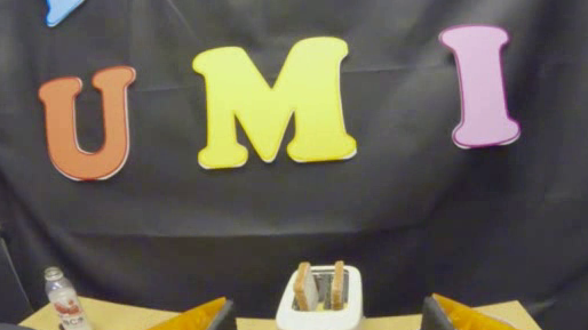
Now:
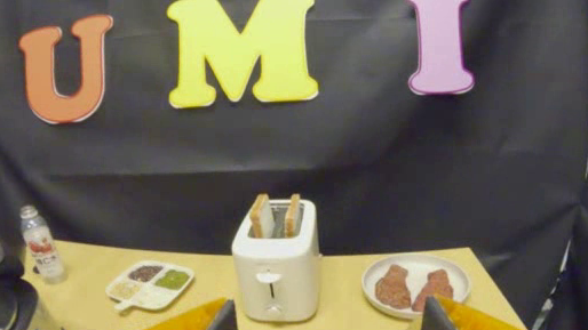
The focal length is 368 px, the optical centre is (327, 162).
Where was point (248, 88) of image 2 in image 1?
[282, 147]
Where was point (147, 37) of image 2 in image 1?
[172, 91]
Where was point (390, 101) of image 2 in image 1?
[433, 156]
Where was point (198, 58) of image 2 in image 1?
[227, 116]
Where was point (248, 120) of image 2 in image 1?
[284, 181]
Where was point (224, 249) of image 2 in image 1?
[266, 317]
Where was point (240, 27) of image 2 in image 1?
[271, 81]
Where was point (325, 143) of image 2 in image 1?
[367, 203]
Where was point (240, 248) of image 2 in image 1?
[285, 321]
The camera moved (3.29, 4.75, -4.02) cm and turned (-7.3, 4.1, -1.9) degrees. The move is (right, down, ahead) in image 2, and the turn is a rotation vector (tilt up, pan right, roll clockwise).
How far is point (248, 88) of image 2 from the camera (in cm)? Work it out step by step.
In image 1: (282, 147)
Lens distortion: too large to triangulate
Estimated depth ~ 82.6 cm
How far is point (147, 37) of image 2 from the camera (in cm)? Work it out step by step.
In image 1: (172, 91)
Lens distortion: too large to triangulate
Estimated depth ~ 76.4 cm
